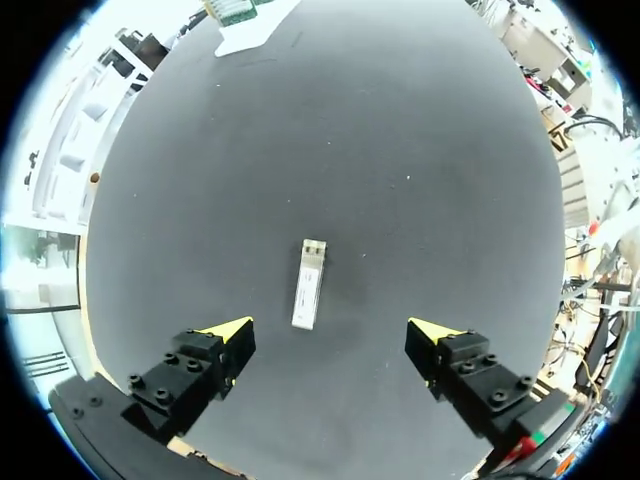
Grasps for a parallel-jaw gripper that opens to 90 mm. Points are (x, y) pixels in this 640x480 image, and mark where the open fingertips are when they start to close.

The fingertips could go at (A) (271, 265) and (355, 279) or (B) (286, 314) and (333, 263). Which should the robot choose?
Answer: A

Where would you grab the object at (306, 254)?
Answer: [[282, 280], [338, 290]]

